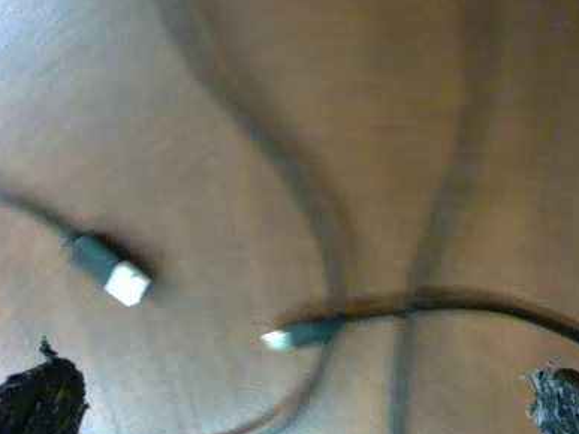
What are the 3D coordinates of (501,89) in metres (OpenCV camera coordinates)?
(0.071, -0.043, 0.157)

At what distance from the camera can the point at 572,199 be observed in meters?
0.159

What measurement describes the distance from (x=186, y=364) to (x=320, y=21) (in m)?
0.140

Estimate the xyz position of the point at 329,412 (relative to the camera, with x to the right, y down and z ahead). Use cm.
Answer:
(1.6, 7.7, 18.9)

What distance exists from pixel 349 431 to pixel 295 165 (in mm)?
106

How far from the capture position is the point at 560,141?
15.6 cm

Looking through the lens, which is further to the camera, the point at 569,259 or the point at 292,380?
the point at 292,380

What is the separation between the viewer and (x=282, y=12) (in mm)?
166

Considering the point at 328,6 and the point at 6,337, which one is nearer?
the point at 328,6

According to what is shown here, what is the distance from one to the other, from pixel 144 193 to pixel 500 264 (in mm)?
133

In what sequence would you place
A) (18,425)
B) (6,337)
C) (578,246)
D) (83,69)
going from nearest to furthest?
(18,425)
(578,246)
(83,69)
(6,337)

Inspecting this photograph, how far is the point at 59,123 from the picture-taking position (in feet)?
0.621

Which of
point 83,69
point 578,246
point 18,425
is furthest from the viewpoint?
point 83,69

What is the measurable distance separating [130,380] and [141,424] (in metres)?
0.020

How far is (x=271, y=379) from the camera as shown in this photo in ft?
0.629

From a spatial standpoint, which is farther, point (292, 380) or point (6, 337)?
point (6, 337)

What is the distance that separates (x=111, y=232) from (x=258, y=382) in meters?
0.082

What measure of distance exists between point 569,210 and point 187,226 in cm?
13.7

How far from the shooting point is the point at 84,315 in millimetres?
202

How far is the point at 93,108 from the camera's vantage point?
186mm

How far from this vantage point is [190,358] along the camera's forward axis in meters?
0.197

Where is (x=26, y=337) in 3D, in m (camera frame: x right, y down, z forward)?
(-0.110, 0.050, 0.210)

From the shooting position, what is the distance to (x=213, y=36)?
0.565 ft
